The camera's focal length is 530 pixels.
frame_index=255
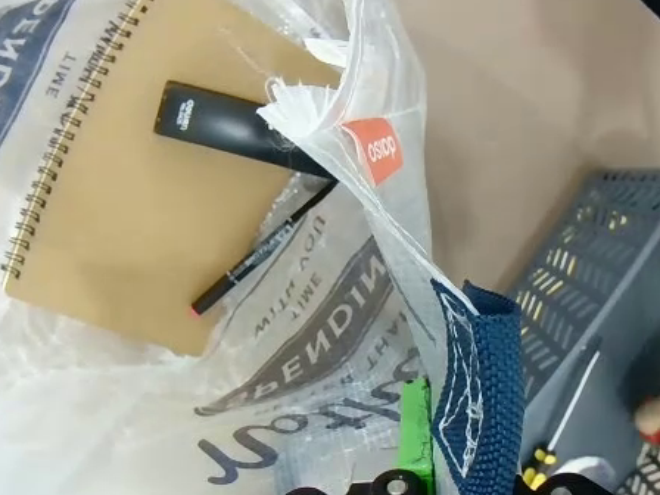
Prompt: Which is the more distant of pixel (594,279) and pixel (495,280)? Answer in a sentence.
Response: Of pixel (594,279) and pixel (495,280), the camera is farther from pixel (495,280).

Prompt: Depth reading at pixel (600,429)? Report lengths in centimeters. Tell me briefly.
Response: The distance from the camera to pixel (600,429) is 38.8 cm.

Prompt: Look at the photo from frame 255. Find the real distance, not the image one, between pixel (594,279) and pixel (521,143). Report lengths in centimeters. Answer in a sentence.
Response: In the real scene, pixel (594,279) and pixel (521,143) are separated by 12.0 cm, point to point.

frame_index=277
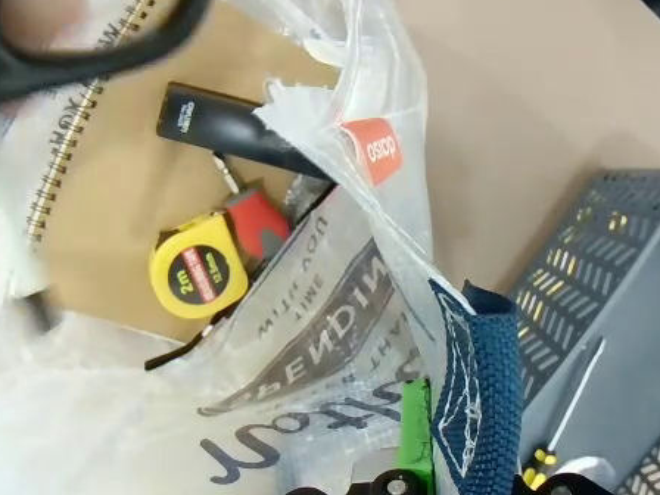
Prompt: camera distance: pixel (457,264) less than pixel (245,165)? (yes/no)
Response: no

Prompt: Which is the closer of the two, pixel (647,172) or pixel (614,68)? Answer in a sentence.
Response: Between pixel (614,68) and pixel (647,172), the nearer to the camera turns out to be pixel (647,172).

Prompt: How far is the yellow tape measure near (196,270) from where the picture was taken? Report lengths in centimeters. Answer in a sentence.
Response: The image puts the yellow tape measure near (196,270) at a depth of 32.2 cm.

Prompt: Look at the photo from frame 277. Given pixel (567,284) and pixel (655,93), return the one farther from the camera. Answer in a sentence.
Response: Ranking pixel (567,284) and pixel (655,93) by depth, the farther comes out as pixel (655,93).

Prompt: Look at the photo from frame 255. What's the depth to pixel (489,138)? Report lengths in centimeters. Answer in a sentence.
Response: The estimated depth of pixel (489,138) from the camera is 34.9 cm.

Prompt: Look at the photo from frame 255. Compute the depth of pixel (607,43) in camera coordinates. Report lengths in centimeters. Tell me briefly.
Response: Looking through the camera, pixel (607,43) is about 33.5 cm away.

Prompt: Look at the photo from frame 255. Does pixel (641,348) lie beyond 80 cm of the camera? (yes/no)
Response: no

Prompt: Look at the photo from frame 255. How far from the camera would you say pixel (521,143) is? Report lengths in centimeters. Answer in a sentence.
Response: From where the picture was taken, pixel (521,143) is about 34.9 cm away.

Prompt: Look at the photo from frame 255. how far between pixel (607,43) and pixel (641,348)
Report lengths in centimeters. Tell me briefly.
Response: The distance separating pixel (607,43) and pixel (641,348) is roughly 24.1 cm.

